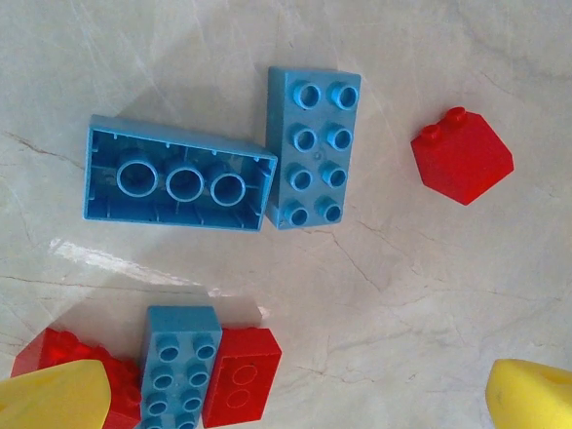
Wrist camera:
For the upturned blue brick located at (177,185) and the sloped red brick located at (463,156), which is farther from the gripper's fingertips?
The sloped red brick.
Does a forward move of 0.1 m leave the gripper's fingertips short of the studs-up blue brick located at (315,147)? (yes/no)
No.
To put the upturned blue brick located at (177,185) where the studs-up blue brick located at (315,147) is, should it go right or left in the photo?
Right.
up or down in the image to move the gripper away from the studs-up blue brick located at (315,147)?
Down.
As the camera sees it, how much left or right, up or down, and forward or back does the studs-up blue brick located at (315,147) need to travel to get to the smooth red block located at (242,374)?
0.034 m to the left, 0.104 m down, 0.037 m forward.
